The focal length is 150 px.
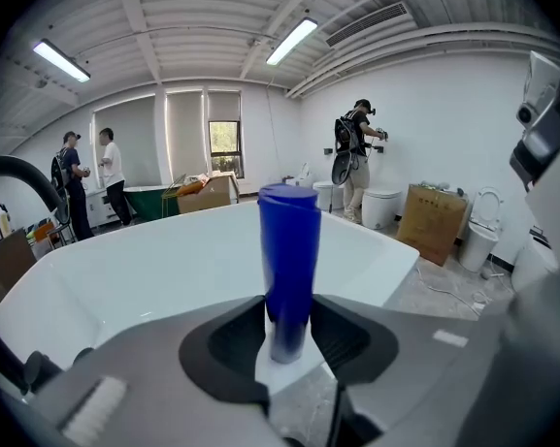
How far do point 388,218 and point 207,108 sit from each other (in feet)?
12.780

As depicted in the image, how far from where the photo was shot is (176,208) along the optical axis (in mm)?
2339

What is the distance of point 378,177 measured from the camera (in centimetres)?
203.1

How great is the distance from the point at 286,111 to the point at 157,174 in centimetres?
327.9

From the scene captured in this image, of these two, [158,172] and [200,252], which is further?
[158,172]

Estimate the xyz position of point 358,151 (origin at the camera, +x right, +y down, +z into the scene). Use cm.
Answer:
(96.5, -90.3, 157.1)

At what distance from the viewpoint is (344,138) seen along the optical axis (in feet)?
5.361

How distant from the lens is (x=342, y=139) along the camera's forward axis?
167.6 cm

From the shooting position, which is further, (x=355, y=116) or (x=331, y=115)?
(x=331, y=115)

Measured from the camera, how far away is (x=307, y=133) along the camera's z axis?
3.260m

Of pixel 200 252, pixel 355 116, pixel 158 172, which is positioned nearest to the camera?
pixel 200 252

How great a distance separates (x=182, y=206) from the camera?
5.880ft

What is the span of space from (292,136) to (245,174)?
155.1 cm

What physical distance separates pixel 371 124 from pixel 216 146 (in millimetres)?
3126

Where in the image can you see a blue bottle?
(288,262)

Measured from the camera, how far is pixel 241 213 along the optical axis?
2.402 ft

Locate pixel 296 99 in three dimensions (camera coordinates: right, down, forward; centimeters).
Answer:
(37.8, -320.8, 310.4)

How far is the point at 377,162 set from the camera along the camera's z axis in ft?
6.550
